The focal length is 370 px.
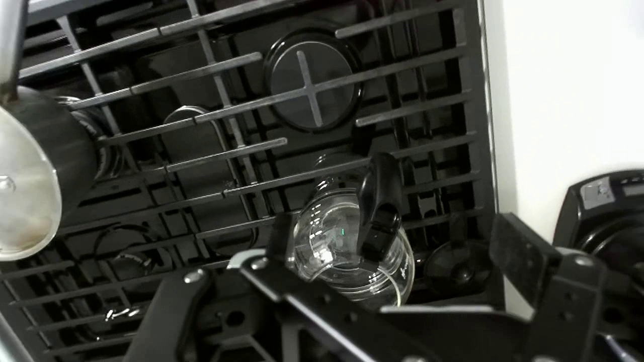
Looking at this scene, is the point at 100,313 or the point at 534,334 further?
the point at 100,313

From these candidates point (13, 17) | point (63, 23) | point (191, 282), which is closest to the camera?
point (191, 282)

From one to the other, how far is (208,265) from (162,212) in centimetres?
10.4

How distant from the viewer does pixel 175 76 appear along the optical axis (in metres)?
0.43

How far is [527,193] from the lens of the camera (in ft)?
1.67

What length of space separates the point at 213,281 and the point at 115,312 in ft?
1.92

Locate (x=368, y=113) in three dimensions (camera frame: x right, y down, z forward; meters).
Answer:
(0.058, -0.093, 0.491)

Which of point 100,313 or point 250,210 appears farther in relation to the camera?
point 100,313

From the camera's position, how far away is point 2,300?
569 millimetres

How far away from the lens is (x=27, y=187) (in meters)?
0.37

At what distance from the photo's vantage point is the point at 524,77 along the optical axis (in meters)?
0.46

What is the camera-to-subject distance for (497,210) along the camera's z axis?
50.2 centimetres

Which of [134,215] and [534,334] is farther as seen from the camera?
[134,215]

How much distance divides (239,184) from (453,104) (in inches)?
11.77

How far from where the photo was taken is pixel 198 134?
1.614ft

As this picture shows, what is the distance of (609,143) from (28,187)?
676 mm

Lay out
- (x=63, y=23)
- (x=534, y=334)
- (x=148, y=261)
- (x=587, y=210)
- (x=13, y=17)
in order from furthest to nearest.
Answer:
(x=148, y=261) > (x=587, y=210) > (x=63, y=23) > (x=13, y=17) > (x=534, y=334)

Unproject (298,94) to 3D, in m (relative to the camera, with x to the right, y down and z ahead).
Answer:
(-0.030, -0.104, 0.432)

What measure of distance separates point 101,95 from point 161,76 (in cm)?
7.2

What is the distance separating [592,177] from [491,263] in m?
0.18

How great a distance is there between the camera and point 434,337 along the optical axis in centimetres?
8.7

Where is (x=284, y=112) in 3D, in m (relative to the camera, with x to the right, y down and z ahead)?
(-0.052, -0.091, 0.476)

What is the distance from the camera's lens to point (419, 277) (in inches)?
21.26
